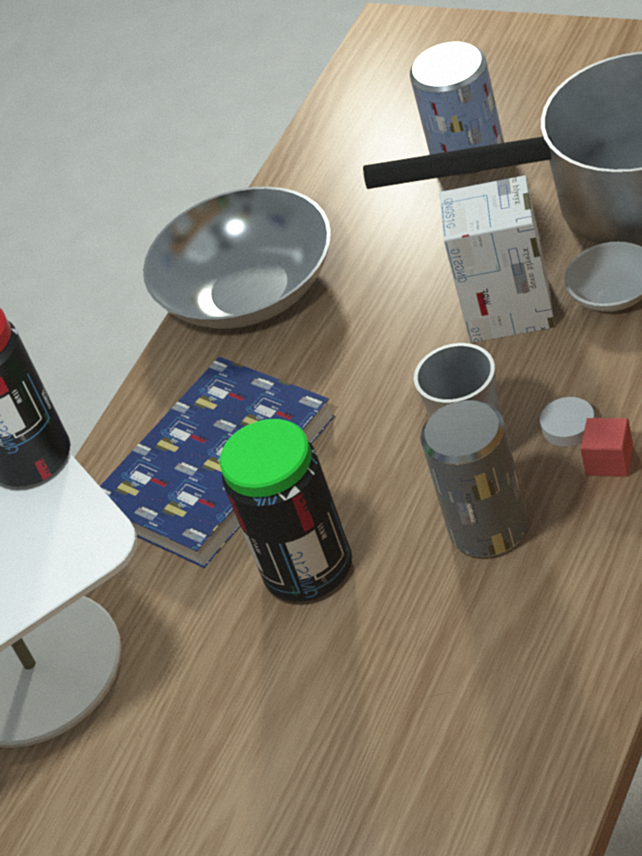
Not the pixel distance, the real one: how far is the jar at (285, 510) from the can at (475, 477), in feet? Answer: 0.5 ft
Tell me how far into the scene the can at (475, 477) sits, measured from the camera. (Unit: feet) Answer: 4.9 ft
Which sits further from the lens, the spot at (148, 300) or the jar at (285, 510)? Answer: The spot at (148, 300)
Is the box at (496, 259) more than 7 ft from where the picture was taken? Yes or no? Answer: No
